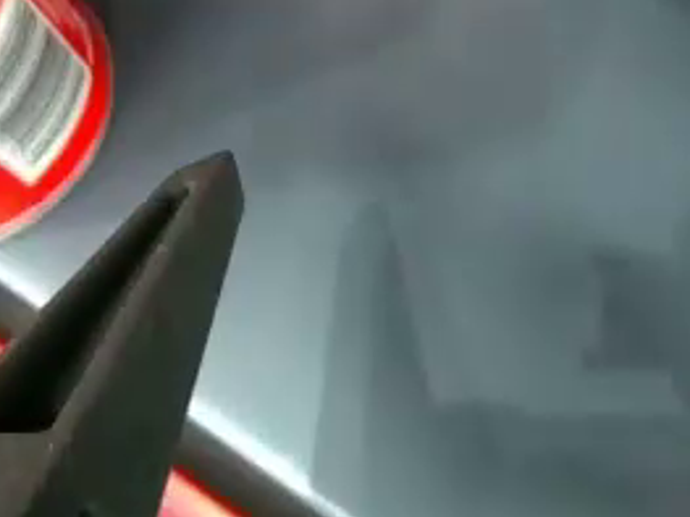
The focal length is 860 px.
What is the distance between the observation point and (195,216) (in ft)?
0.38

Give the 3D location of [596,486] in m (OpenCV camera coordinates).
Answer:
(0.049, 0.044, 0.162)

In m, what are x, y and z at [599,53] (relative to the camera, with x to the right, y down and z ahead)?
(0.058, -0.046, 0.188)

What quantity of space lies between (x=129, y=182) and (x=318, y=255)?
0.04 meters

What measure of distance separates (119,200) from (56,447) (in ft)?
0.36

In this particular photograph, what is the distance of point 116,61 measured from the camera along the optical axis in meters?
0.20

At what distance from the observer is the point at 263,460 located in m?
0.17

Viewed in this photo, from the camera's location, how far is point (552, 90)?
0.610 ft

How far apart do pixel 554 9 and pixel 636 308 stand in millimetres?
72

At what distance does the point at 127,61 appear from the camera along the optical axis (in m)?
0.20

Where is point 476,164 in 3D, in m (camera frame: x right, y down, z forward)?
(0.029, -0.020, 0.183)

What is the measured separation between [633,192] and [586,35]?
39 millimetres

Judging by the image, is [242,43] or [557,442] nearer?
[557,442]

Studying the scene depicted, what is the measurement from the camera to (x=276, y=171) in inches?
7.30

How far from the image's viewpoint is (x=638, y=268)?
17.3cm

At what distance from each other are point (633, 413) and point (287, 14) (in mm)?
115

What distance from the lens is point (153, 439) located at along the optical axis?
0.10m

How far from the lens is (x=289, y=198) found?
0.18 metres

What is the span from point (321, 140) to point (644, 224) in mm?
71
